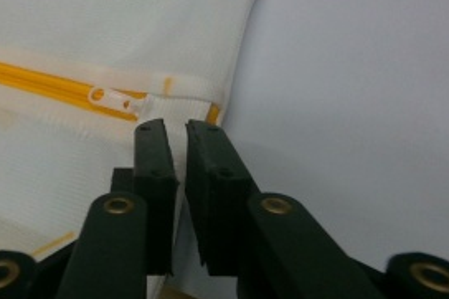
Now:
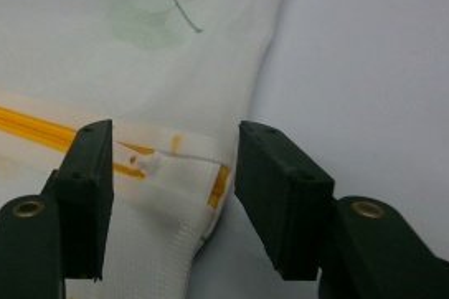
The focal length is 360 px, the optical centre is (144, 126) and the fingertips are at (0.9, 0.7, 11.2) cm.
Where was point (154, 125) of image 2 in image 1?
[146, 69]
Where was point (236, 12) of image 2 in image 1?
out of view
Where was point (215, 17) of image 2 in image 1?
out of view
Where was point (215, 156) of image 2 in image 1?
[205, 95]
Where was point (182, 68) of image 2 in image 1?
[174, 14]
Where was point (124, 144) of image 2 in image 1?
[118, 90]
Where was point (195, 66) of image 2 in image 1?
[187, 12]
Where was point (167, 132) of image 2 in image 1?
[159, 76]
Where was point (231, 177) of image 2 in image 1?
[222, 116]
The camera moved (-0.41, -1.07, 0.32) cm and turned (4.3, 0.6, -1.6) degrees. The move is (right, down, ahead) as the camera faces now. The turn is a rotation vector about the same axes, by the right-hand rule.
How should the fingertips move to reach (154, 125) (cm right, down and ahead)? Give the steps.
Match in image 1: (146, 69)
Lens distortion: small
With the camera's turn undone = (146, 69) rotated by (-4.3, -0.6, 1.6) degrees = (143, 96)
Disparity in y = 96 − 125 = -29 px
Pixels from centre = 96 − 126 = -30 px
Depth = (focal length × move down − pixels from centre × move ahead) ÷ disparity = (360 × (-1.07) − (-30) × 0.32) ÷ (-29) = (-385.2 − (-9.6)) ÷ (-29) = -375.6 ÷ (-29) = 13.0 cm
Right of the camera = (x − centre x) × depth ÷ focal length = (154 − 144) × 13.0 ÷ 360 = 0.4 cm
Down from the camera = (y − centre y) × depth ÷ focal length = (125 − 126) × 13.0 ÷ 360 = 0.0 cm
Offset = (right, down, depth) − fingertips = (0.4, 0.0, 13.0) − (0.9, 0.7, 11.2) = (-0.5, -0.7, 1.8) cm
Is that point where the fingertips would close? no
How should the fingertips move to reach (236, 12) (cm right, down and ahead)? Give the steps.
Match in image 1: out of view, so can't triangulate
Estimated depth ≈ 16.6 cm
Right of the camera = (x − centre x) × depth ÷ focal length = (236 − 144) × 16.6 ÷ 360 = 4.2 cm
Down from the camera = (y − centre y) × depth ÷ focal length = (12 − 126) × 16.6 ÷ 360 = -5.3 cm
Offset = (right, down, depth) − fingertips = (4.2, -5.3, 16.6) − (0.9, 0.7, 11.2) = (3.3, -6.0, 5.4) cm
Is that point where the fingertips would close? no
